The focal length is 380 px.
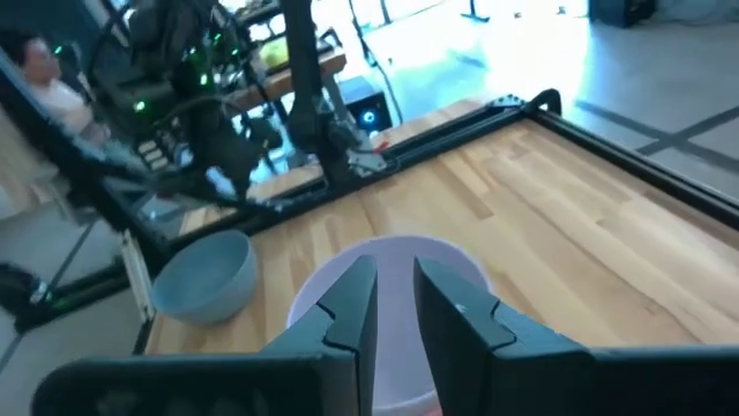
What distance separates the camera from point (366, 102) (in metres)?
2.091

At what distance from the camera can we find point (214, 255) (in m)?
0.586

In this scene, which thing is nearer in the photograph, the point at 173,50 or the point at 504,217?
the point at 173,50

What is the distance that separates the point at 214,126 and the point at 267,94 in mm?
1170

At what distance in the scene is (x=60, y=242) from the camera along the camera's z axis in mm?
3058

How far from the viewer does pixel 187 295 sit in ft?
1.820

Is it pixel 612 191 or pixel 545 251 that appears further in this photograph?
pixel 612 191

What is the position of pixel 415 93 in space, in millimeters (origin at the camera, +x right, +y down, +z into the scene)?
(415, -988, 3264)

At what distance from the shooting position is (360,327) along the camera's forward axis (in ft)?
0.214

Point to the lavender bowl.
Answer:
[445, 260]

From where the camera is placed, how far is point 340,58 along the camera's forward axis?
5.120 feet

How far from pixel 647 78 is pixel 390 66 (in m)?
2.361

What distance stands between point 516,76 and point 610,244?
279.2 centimetres

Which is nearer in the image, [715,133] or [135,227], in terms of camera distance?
[135,227]

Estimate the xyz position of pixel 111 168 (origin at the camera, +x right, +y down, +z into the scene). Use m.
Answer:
(-0.388, -0.059, 0.566)

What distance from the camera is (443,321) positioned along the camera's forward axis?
82 mm

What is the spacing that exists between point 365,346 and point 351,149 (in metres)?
0.672

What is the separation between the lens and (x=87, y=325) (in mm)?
631
